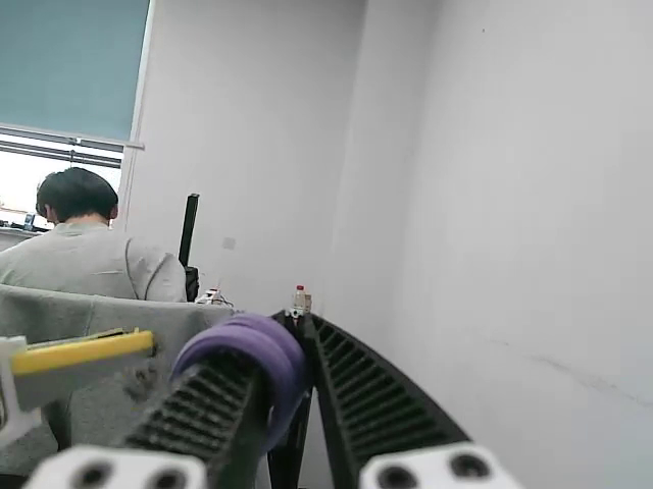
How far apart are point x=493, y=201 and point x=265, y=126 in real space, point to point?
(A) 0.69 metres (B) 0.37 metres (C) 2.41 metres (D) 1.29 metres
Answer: D
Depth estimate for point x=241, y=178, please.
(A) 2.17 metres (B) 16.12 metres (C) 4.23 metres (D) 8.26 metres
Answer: A
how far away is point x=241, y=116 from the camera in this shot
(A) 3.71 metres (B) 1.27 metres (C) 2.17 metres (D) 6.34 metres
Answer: C
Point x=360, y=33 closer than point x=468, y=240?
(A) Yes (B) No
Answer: B
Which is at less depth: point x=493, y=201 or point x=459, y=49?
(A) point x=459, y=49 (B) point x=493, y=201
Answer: B
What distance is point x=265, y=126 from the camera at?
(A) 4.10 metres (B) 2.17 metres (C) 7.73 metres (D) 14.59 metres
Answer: B
